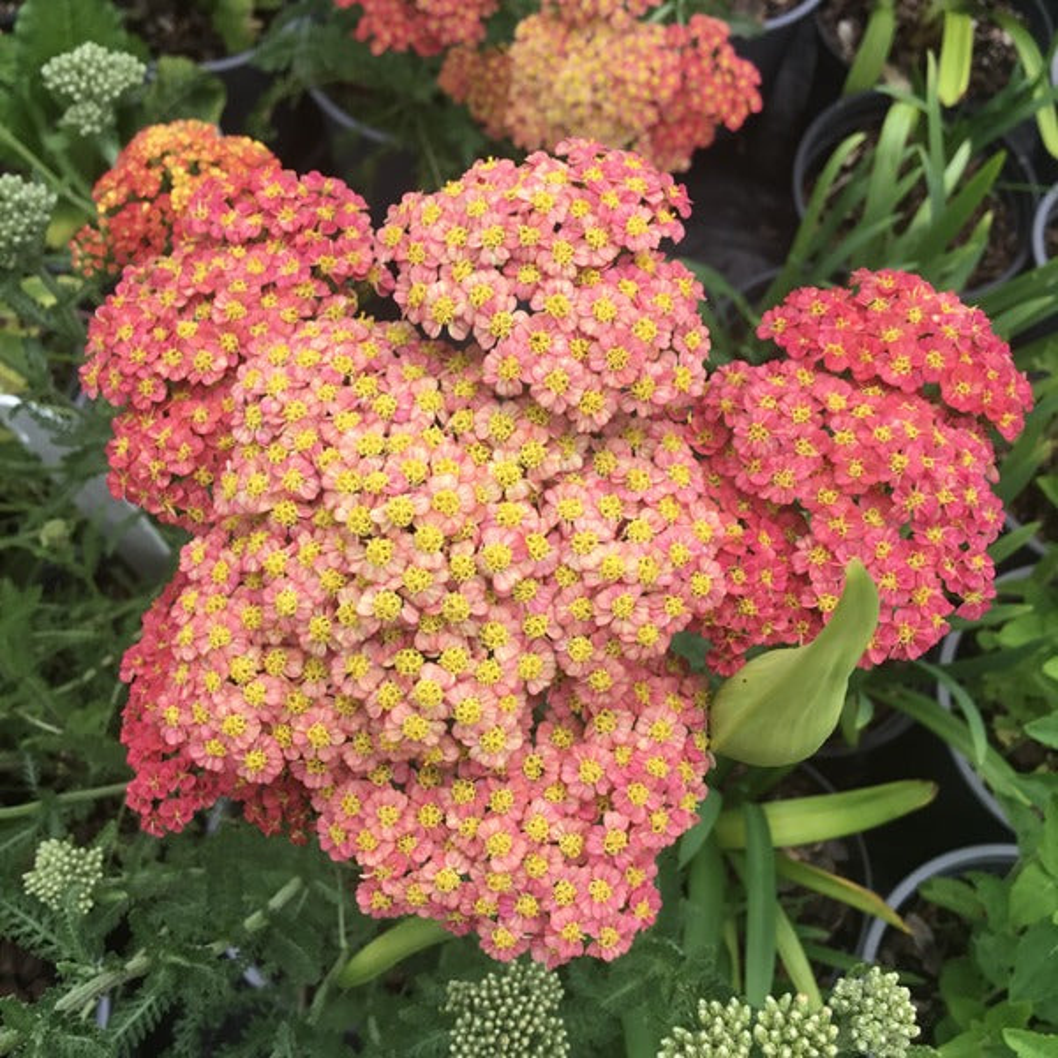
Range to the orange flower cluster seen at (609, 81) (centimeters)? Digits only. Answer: 45.9
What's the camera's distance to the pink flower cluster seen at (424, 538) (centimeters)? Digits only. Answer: 33.9
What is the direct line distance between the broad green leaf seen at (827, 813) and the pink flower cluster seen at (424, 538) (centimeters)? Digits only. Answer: 14.4
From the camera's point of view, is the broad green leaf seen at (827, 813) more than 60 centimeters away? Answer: no
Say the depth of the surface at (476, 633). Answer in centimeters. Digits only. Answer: 34.5
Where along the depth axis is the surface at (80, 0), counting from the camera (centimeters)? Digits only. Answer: 51.5
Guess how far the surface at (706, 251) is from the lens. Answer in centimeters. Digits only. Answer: 61.6
